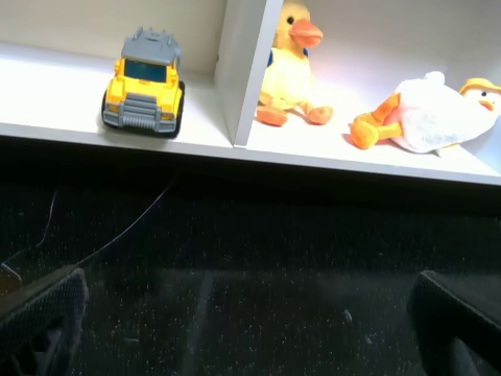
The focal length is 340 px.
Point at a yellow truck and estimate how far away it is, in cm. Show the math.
Pixel: (143, 86)
Endpoints: (137, 132), (157, 32)
Apparent size = √((157 - 137)² + (132 - 32)²) = 102 px
Physical size ≈ 8.5 cm
Depth = focal length × physical size / apparent size = 340 × 8.5 / 102 = 28.3 cm
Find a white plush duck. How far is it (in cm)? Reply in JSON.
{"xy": [433, 113], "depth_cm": 34.0}
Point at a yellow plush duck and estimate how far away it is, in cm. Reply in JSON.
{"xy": [289, 65], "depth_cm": 35.6}
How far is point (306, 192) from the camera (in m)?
0.432
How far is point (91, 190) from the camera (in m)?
0.351
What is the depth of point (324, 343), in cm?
26.2
